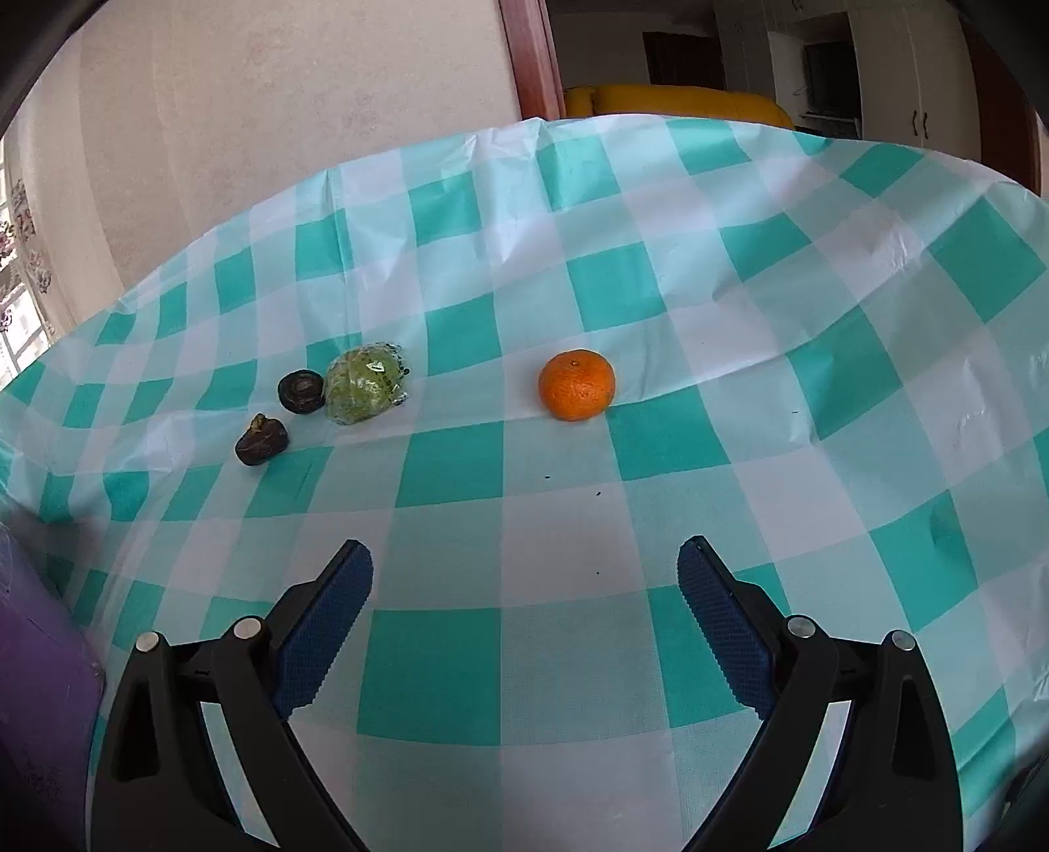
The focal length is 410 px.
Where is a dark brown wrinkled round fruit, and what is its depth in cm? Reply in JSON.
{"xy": [263, 439], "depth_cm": 23.9}
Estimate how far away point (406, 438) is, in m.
0.24
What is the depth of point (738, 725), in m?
0.10
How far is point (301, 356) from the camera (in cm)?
30.8
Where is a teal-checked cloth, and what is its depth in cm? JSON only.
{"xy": [821, 326], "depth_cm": 18.0}
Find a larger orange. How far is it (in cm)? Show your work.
Position in the image: (577, 383)
Edges: (538, 385), (615, 385)
Apparent size = 615 - 538 = 77 px
True size ≈ 4.1 cm
Depth = focal length * true size / apparent size = 410 * 4.1 / 77 = 21.8 cm
